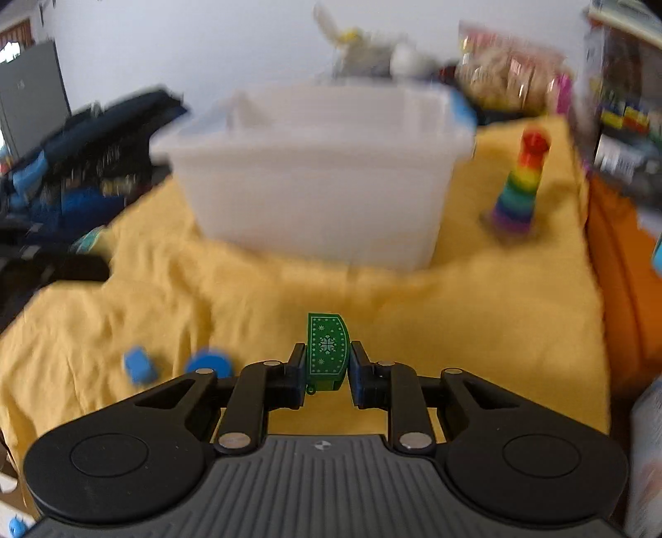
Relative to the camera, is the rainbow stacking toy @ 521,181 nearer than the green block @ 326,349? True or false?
false
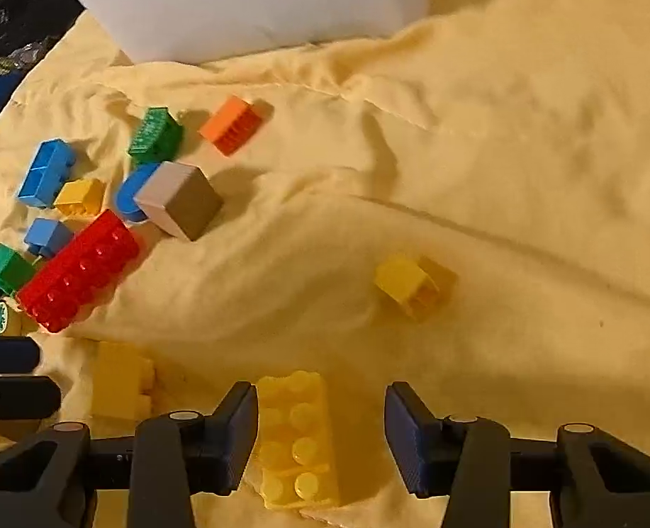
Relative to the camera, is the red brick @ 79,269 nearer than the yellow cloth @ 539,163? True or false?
false
